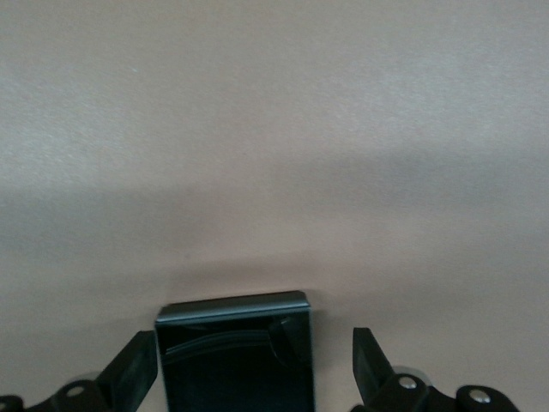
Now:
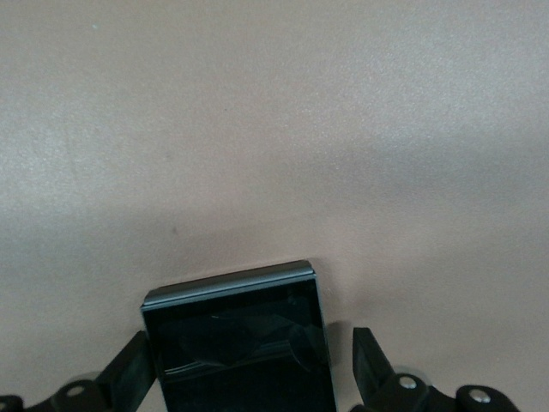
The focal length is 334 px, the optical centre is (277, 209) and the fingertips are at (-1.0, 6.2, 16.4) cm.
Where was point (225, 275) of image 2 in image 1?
[229, 298]
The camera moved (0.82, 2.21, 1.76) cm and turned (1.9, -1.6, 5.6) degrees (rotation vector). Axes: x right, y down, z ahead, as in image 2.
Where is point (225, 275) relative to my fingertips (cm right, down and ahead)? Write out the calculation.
Match in image 1: (229, 298)
Lens distortion: small
Corrected for the turn = (229, 298) rotated by (-1.9, 1.6, -5.6) degrees = (248, 313)
Shift in y = 313 - 275 = 38 px
Pixels from centre = 313 - 209 = 104 px
Depth = (focal length · move down - pixels from centre · move ahead) / shift = (334 · 2.21 - 104 · 1.76) / 38 = (738.14 - 183.04) / 38 = 555.1 / 38 = 14.6 cm
Right of the camera = (x - centre x) · depth / focal length = (225 - 277) · 14.6 / 334 = -2.3 cm
Down from the camera = (y - centre y) · depth / focal length = (275 - 209) · 14.6 / 334 = 2.9 cm
From the fingertips = (right, down, depth) - fingertips = (-2.3, 2.9, 14.6) - (-1.0, 6.2, 16.4) = (-1.3, -3.3, -1.8) cm
If I closed now, would that point be between the fingertips? no
